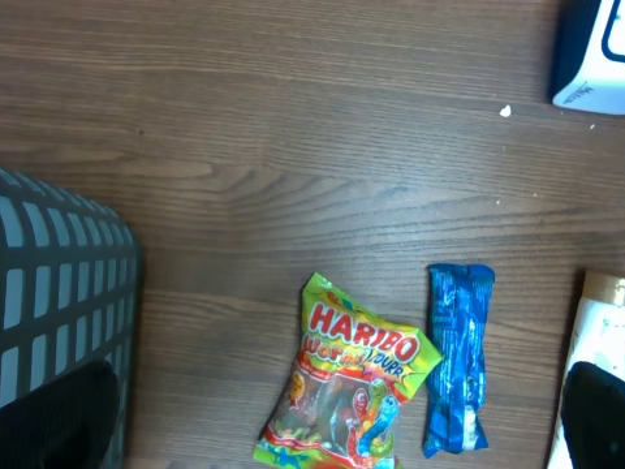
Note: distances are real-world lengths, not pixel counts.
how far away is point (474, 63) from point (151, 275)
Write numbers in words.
Three hundred seventy-four millimetres
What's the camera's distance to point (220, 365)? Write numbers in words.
Four hundred nine millimetres
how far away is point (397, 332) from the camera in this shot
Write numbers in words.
Three hundred seventy-three millimetres
